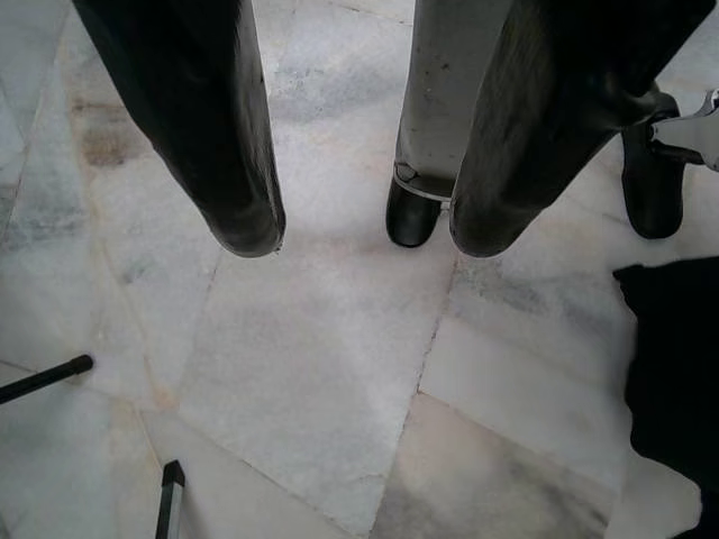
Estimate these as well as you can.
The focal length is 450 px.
From the viewpoint of this shot, is the point at x=365, y=40 under 380 millimetres away? Yes or no?
Answer:
No
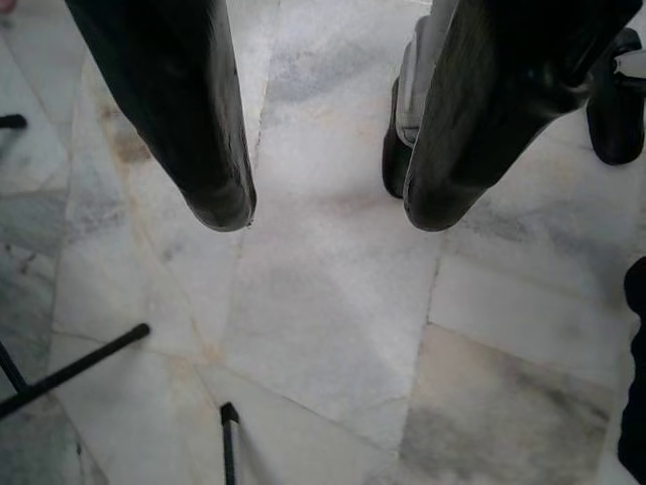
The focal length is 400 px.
From the viewpoint of this shot, is the point at x=361, y=79 under 500 millimetres away? Yes or no?
Answer:
No
